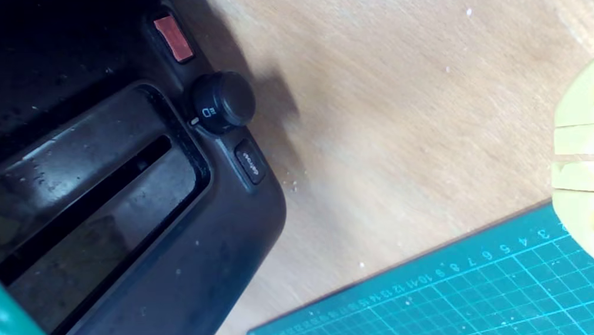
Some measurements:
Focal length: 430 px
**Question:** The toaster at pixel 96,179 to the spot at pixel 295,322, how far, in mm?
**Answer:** 330

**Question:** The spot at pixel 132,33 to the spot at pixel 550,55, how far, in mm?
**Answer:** 223

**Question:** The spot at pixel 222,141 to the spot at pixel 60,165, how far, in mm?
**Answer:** 99

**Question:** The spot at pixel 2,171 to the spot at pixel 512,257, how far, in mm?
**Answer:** 307

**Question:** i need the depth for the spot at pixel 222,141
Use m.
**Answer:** 0.273

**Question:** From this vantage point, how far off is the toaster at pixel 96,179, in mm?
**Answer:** 206

